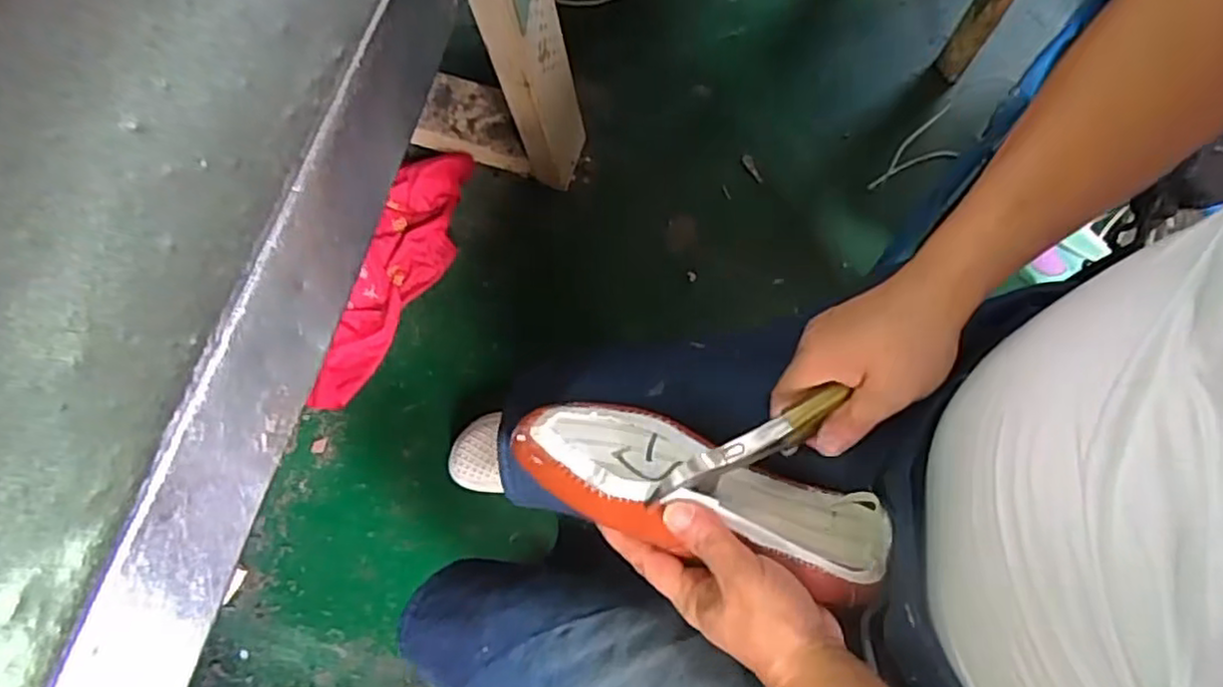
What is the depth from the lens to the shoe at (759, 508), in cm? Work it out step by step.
Edge pixels: (513, 429), (886, 570)
True span across the view ≈ 24.4 cm
Span in the image = √((886 − 513)² + (570 − 429)²) = 399 px
Focal length ≈ 700 px
Distance from the camera = focal length × true span / span in the image = 700 × 24.4 / 399 = 42.8 cm
